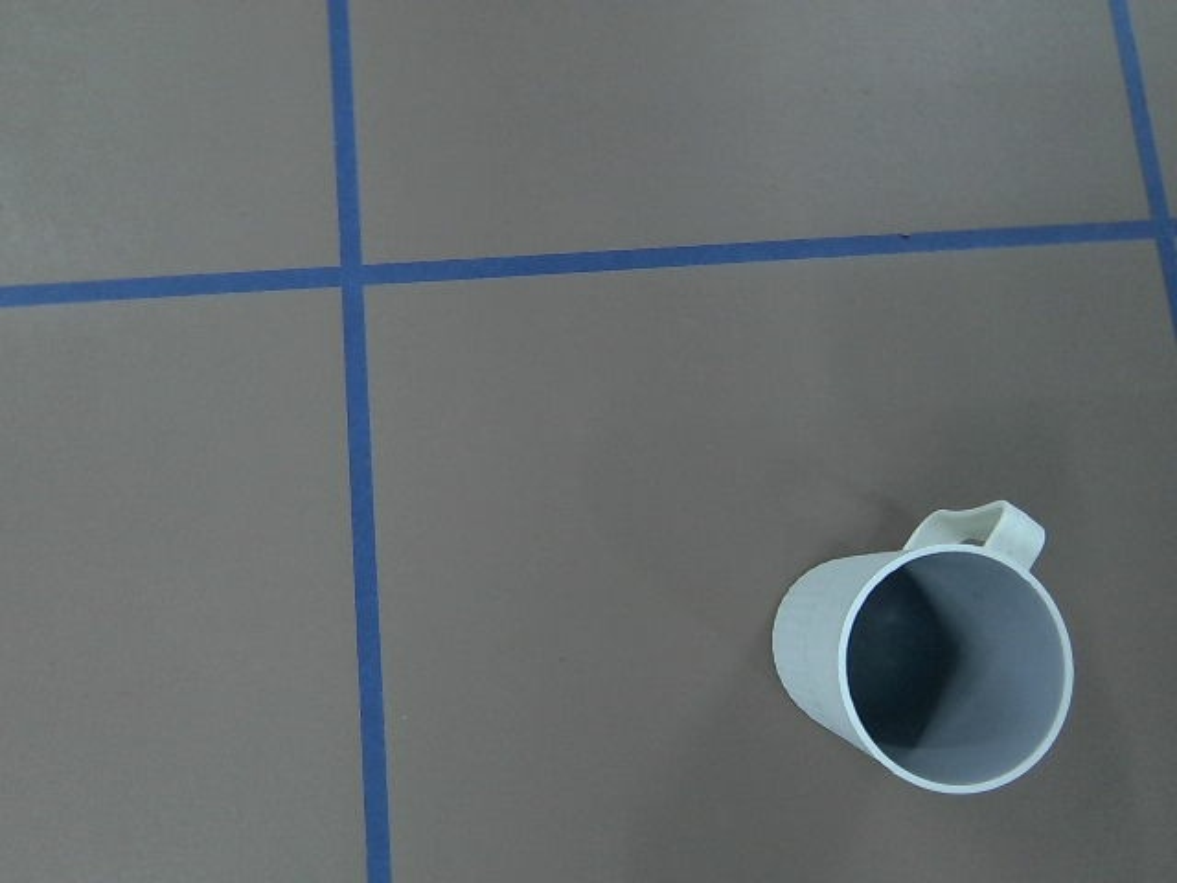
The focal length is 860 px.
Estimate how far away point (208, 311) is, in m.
0.391
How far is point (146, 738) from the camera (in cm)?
36.3
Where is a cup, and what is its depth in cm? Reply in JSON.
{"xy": [925, 652], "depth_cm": 37.7}
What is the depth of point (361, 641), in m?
0.373
